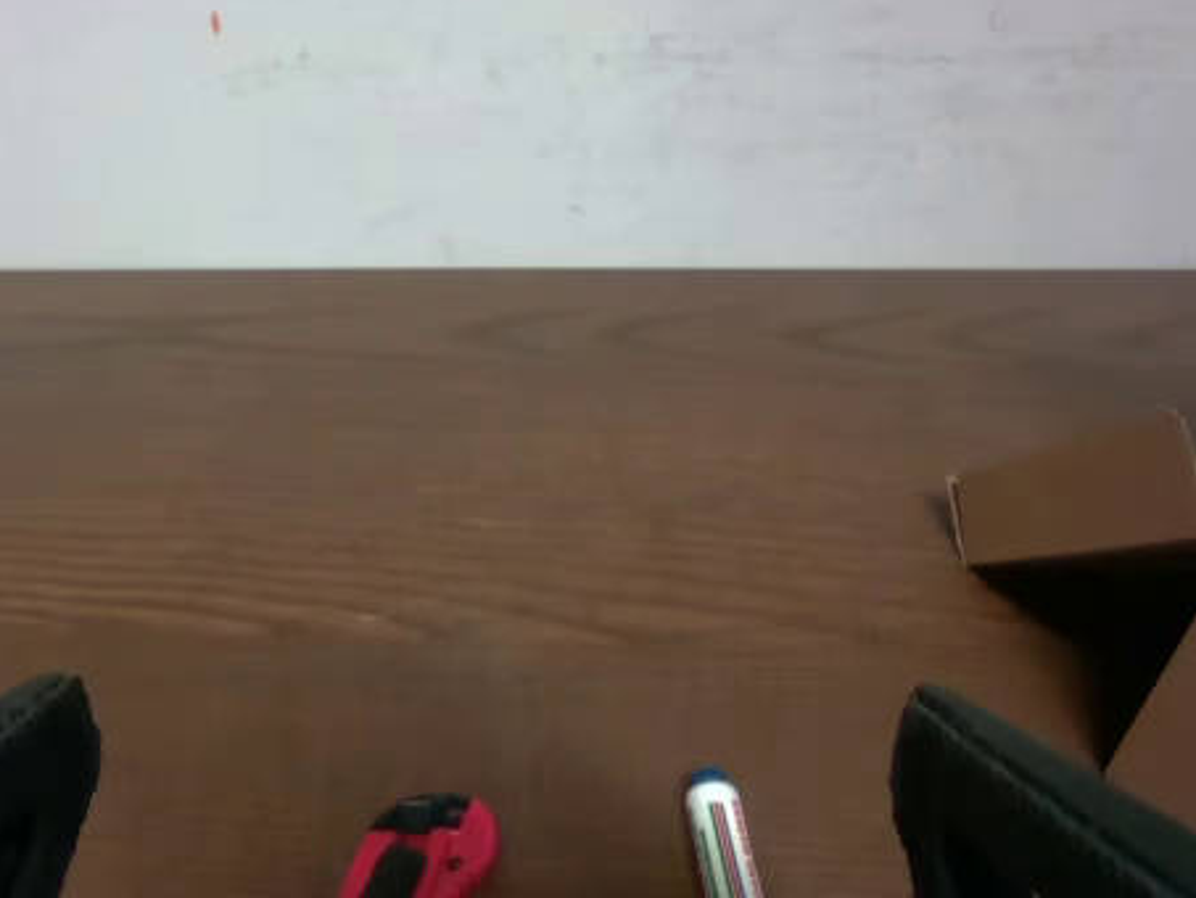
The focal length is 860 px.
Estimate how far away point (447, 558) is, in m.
0.36
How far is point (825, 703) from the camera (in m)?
0.29
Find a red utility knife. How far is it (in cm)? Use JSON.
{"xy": [431, 843], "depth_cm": 24.4}
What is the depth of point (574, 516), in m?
0.38
